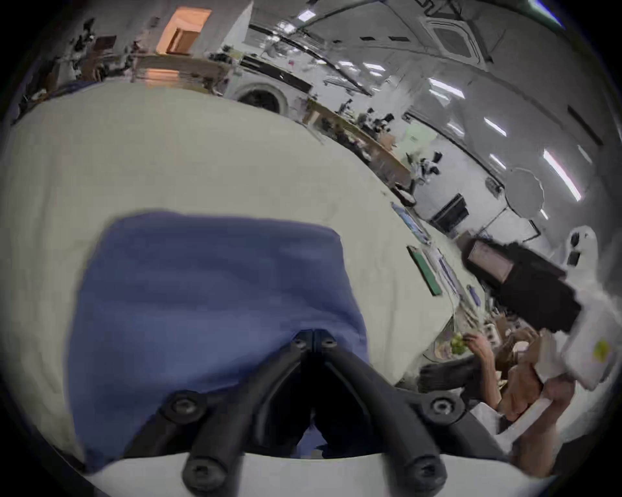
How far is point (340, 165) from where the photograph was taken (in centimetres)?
65.9

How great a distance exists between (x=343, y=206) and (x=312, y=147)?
380 millimetres

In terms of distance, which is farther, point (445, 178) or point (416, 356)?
point (445, 178)

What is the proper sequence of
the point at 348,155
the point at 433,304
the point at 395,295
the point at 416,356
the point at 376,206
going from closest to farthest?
the point at 416,356 < the point at 395,295 < the point at 433,304 < the point at 376,206 < the point at 348,155

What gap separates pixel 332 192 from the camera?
1.381 ft

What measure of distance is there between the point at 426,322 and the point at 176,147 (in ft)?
1.811

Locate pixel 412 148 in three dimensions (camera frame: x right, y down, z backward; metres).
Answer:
(2.649, -2.653, -3.909)

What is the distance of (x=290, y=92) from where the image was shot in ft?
3.306

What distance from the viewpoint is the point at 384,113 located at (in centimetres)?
487.2

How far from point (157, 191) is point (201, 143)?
0.172 meters

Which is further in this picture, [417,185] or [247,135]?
[417,185]

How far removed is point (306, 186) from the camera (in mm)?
363

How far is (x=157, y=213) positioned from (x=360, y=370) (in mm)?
210

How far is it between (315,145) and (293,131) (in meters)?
0.115

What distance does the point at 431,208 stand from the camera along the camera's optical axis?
3.954m

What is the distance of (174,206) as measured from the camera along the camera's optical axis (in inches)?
6.39

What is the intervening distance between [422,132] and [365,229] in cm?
537.1

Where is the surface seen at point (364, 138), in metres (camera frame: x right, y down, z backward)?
(0.508, -1.054, -1.513)

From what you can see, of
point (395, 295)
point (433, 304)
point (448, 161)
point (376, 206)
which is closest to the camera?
point (395, 295)

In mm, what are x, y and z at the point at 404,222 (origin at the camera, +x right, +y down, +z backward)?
(367, -106, -667)

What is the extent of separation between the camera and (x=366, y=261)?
306mm

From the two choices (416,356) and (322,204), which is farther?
(322,204)

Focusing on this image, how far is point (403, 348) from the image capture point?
0.216m
